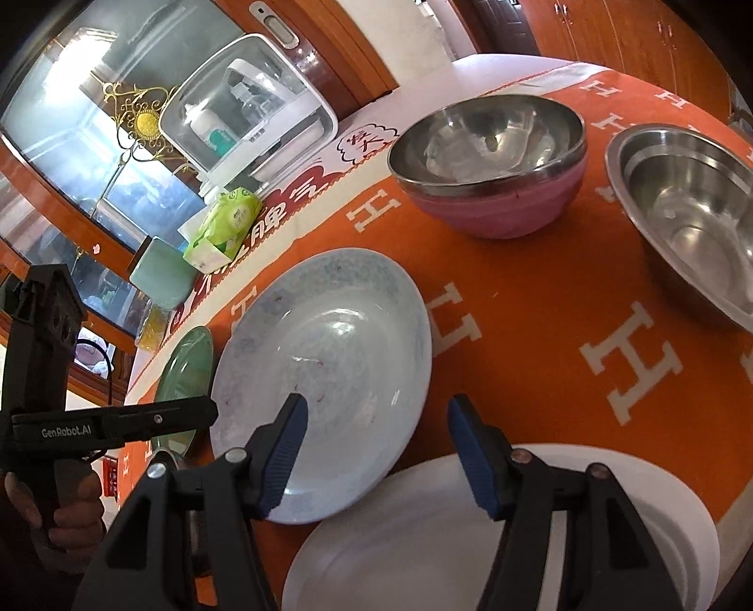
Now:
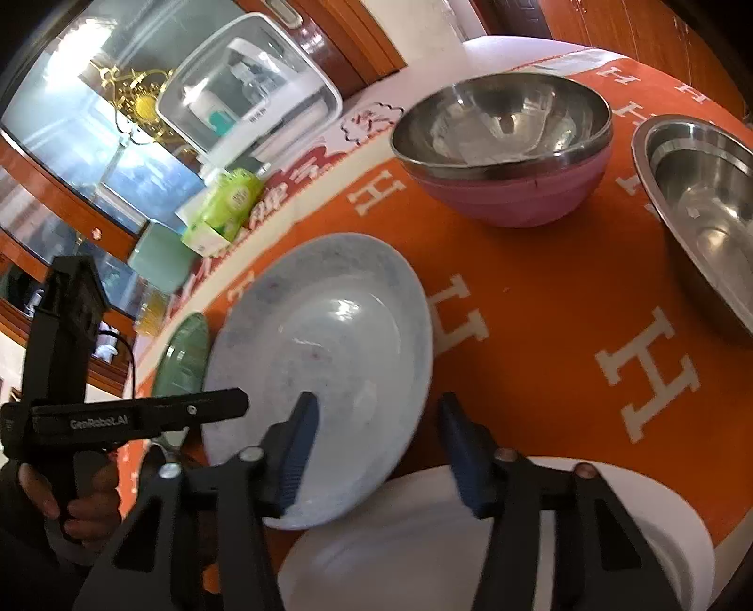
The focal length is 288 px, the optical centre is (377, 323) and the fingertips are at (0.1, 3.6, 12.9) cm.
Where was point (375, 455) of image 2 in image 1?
[379, 450]
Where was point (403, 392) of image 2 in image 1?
[404, 390]
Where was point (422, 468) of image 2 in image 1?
[421, 461]
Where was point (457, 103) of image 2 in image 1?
[447, 126]
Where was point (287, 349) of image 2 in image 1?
[292, 358]
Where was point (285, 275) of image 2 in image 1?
[290, 288]
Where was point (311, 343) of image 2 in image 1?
[317, 351]
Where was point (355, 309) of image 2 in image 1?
[358, 318]
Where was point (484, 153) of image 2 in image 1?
[472, 172]
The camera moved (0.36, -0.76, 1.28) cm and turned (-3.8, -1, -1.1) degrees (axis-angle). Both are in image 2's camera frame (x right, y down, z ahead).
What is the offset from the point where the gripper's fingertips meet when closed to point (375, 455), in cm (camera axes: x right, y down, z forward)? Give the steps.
In image 1: (379, 450)
Lens distortion: small
Without the rotation = (379, 450) rotated by (3.8, 1, 1.1) degrees = (382, 428)
Parallax in y = 428 − 455 = -27 px
Pixels from centre = 428 − 323 = 105 px
Depth = (focal length × move down − pixels from centre × move ahead) / parallax = (288 × (-0.76) − 105 × 1.28) / (-27) = (-218.88 − 134.4) / (-27) = -353.28 / (-27) = 13.1 cm
Right of the camera ≈ -0.1 cm
Down from the camera ≈ 6.5 cm
From the fingertips = (right, down, depth) − fingertips = (-0.1, 6.5, 13.1) − (0.1, 3.6, 12.9) = (-0.2, 2.9, 0.2) cm
Is that point where the fingertips would close? no
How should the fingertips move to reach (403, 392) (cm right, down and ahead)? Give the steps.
In image 1: (404, 390)
Lens distortion: small
Without the rotation = (404, 390) rotated by (3.8, 1, 1.1) degrees = (408, 371)
Parallax in y = 371 − 392 = -21 px
Pixels from centre = 371 − 323 = 48 px
Depth = (focal length × move down − pixels from centre × move ahead) / parallax = (288 × (-0.76) − 48 × 1.28) / (-21) = (-218.88 − 61.44) / (-21) = -280.32 / (-21) = 13.3 cm
Right of the camera = (x − centre x) × depth / focal length = (403 − 377) × 13.3 / 288 = 1.2 cm
Down from the camera = (y − centre y) × depth / focal length = (392 − 323) × 13.3 / 288 = 3.2 cm
From the fingertips = (right, down, depth) − fingertips = (1.2, 3.2, 13.3) − (0.1, 3.6, 12.9) = (1.1, -0.4, 0.4) cm
Is that point where the fingertips would close? yes
